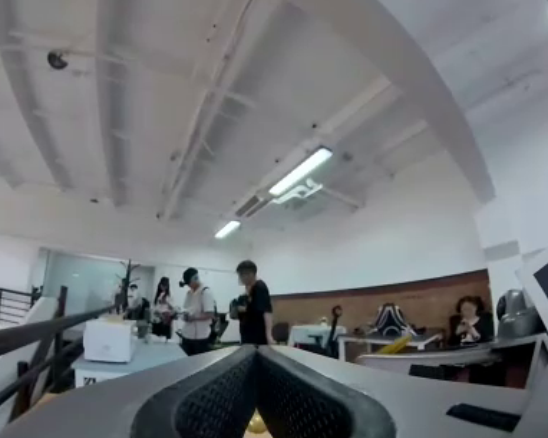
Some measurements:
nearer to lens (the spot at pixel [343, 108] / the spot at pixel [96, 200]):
the spot at pixel [343, 108]
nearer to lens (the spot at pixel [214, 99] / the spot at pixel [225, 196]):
the spot at pixel [214, 99]
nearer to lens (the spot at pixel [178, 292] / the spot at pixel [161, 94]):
the spot at pixel [161, 94]
